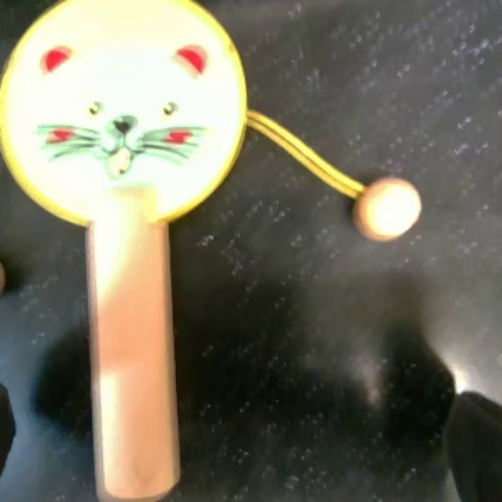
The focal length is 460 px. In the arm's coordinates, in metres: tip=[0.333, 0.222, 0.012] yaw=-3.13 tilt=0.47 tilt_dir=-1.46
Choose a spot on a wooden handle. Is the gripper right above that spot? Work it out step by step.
Wooden handle: pixel (131, 377)
Going straight down, the gripper lands at: (231, 390)
Gap right in the picture ≈ -0.016 m
Gap up in the picture ≈ 0.010 m
Picture right, in the arm's axes = (cos(yaw), sin(yaw)) = (cos(-3.13), sin(-3.13)) = (-1.000, -0.012)
Picture up, in the arm's axes = (-sin(yaw), cos(yaw)) = (0.012, -1.000)
Move = gap right · picture right + gap up · picture up = -0.016 · (-1.000, -0.012) + 0.010 · (0.012, -1.000) = (0.016, -0.010) m
Goal = tip + move = (0.333, 0.222) + (0.016, -0.010) = (0.349, 0.212) m
Length of the move = √(0.016² + (-0.010)²) = 0.019 m
Lined up (within 0.02 m)? 0.019 < 0.02, so yes
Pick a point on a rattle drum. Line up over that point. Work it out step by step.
Rattle drum: pixel (120, 126)
Going straight down, the gripper lands at: (231, 390)
Gap right in the picture ≈ -0.019 m
Gap up in the picture ≈ 0.053 m
Picture right, in the arm's axes = (cos(yaw), sin(yaw)) = (cos(-3.13), sin(-3.13)) = (-1.000, -0.012)
Picture up, in the arm's axes = (-sin(yaw), cos(yaw)) = (0.012, -1.000)
Move = gap right · picture right + gap up · picture up = -0.019 · (-1.000, -0.012) + 0.053 · (0.012, -1.000) = (0.020, -0.053) m
Goal = tip + move = (0.333, 0.222) + (0.020, -0.053) = (0.353, 0.169) m
Length of the move = √(0.020² + (-0.053)²) = 0.057 m
Lined up already (within 0.02 m)? 0.057 ≥ 0.02, so no
